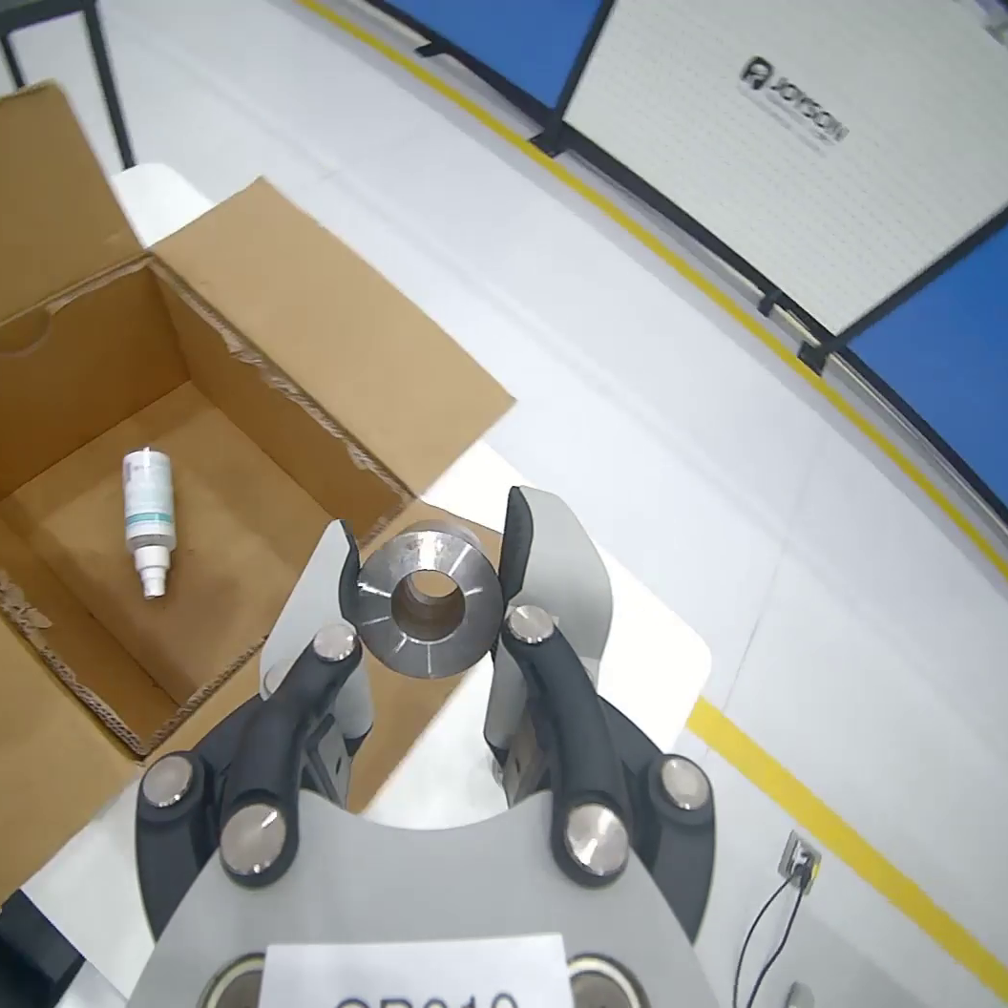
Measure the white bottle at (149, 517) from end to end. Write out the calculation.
True span ≈ 13.1 cm
Edge pixels: (144, 449), (155, 596)
Apparent span = √((155 − 144)² + (596 − 449)²) = 147 px
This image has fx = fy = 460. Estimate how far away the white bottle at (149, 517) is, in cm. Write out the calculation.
Depth = focal length × true span ÷ apparent span = 460 × 13.1 ÷ 147 = 41.0 cm
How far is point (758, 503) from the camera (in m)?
1.55
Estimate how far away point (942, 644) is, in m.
1.54
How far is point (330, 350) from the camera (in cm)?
35.3
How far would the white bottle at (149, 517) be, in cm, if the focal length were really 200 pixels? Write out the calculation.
Depth = focal length × true span ÷ apparent span = 200 × 13.1 ÷ 147 = 17.8 cm
